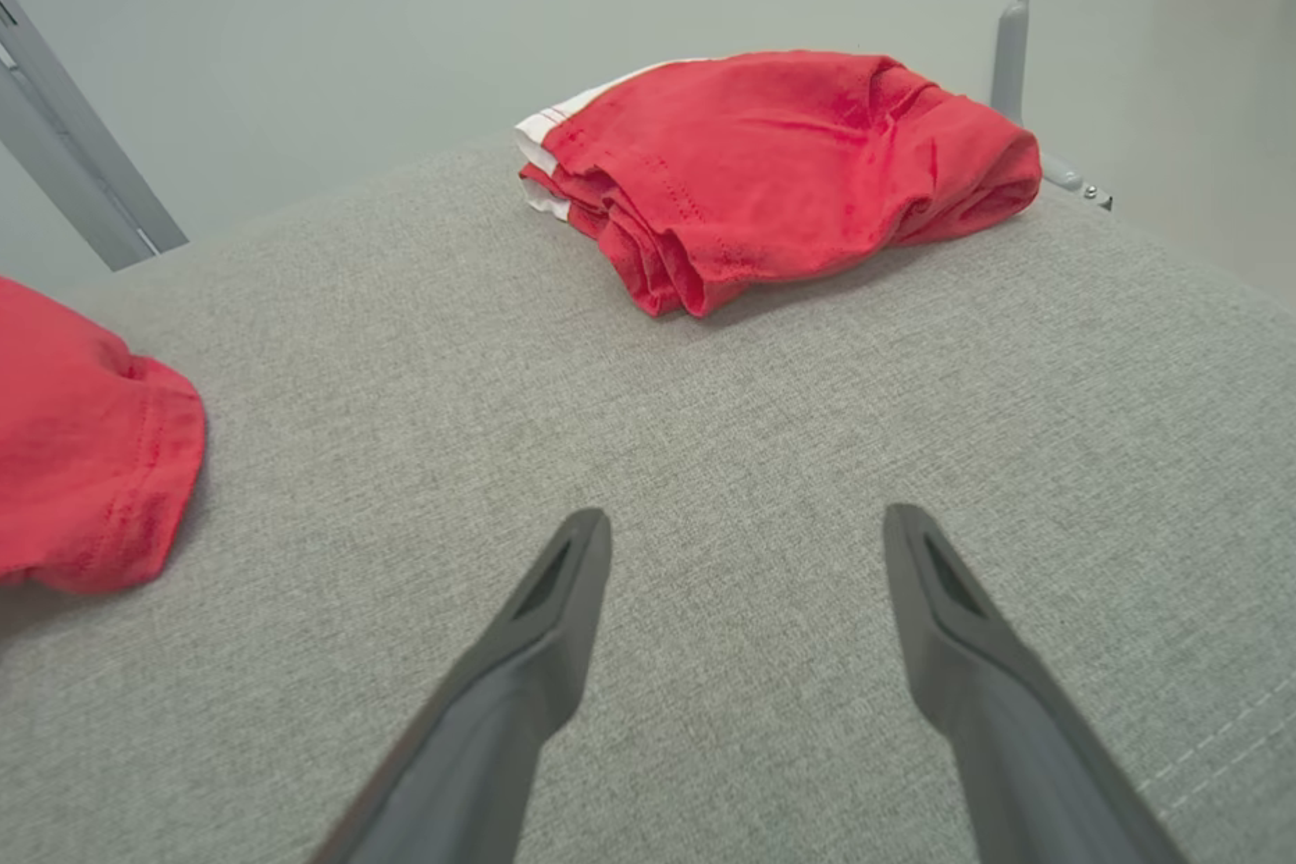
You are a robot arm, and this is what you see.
Question: How big is the red fabric @ (755,163) along its longest side?
Answer: 16.5 cm

Question: Say the depth of the red fabric @ (755,163).
Answer: 24.1 cm

